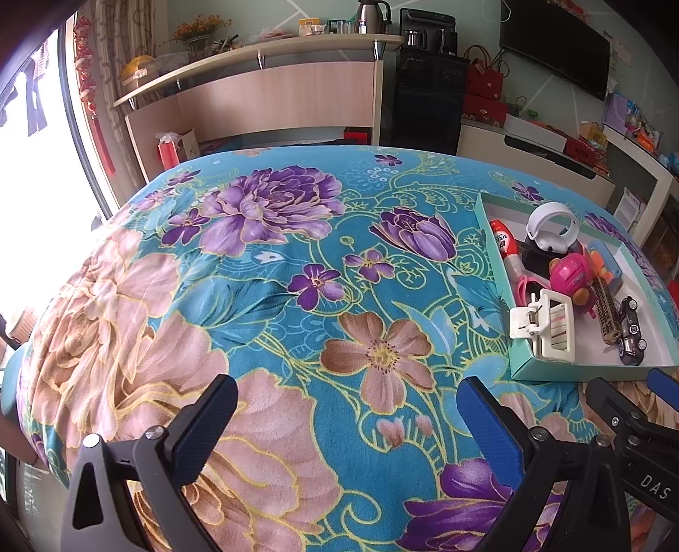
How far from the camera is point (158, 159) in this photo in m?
1.12

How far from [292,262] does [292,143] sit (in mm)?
1616

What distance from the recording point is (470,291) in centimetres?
21.0

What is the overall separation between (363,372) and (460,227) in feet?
0.68

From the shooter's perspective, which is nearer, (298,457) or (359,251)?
(298,457)

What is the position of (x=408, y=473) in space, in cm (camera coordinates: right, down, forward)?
(3.9, 10.9, 11.3)

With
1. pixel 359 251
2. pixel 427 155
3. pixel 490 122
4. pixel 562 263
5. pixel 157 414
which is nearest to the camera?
pixel 157 414

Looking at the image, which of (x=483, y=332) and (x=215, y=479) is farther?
(x=483, y=332)

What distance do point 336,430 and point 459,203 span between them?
0.30 meters

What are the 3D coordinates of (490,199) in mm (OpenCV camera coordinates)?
(189, -101, 284)

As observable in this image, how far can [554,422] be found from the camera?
0.389 feet

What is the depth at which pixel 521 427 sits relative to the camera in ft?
0.19

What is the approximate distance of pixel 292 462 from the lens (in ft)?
0.39

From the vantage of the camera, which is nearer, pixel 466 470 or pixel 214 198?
pixel 466 470

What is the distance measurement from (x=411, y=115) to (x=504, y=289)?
1.22 metres

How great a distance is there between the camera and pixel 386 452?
12.3 cm

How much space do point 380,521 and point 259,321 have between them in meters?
0.16

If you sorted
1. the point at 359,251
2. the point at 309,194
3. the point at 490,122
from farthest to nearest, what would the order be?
the point at 490,122 → the point at 309,194 → the point at 359,251

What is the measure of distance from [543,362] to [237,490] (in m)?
0.21

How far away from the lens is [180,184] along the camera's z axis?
386 mm

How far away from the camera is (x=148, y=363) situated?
0.526ft

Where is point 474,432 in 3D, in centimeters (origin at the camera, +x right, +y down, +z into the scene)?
(5.4, 6.1, 8.1)

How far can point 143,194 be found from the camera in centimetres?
37.9
